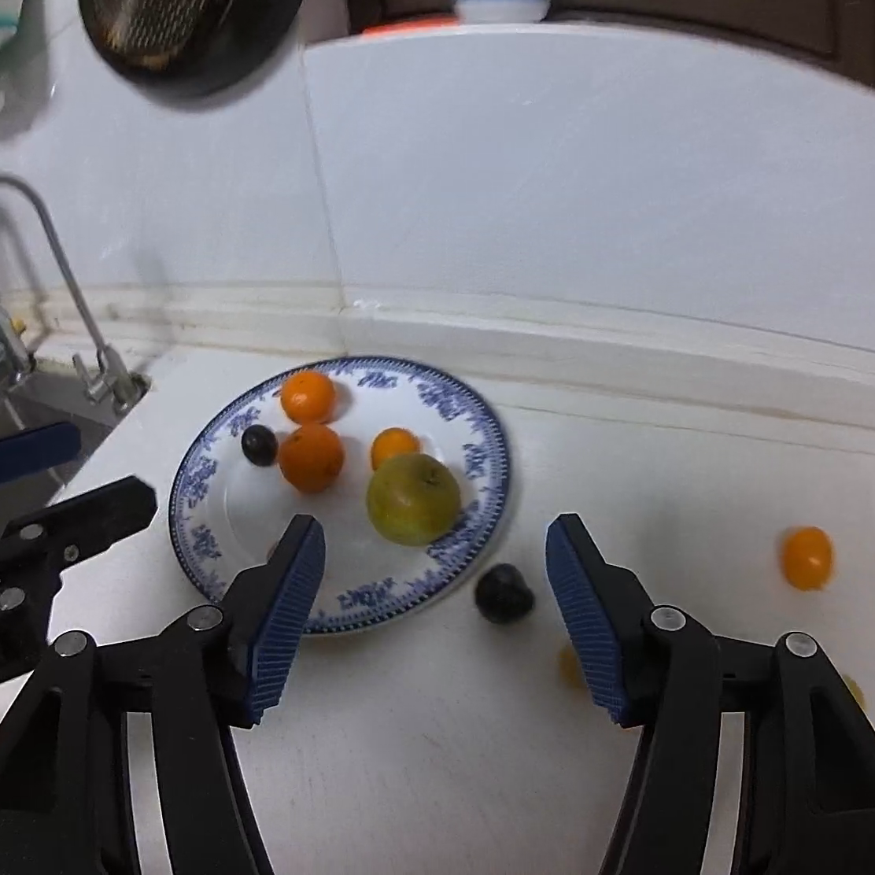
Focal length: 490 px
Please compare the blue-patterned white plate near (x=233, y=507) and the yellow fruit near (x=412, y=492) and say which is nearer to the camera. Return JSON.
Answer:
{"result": "yellow fruit"}
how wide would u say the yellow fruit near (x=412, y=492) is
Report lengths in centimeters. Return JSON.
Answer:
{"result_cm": 4.7}
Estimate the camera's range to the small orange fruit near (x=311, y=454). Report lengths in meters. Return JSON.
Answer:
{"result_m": 0.278}
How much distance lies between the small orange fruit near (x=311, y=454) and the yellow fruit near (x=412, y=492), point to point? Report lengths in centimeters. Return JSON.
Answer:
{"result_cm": 7.6}
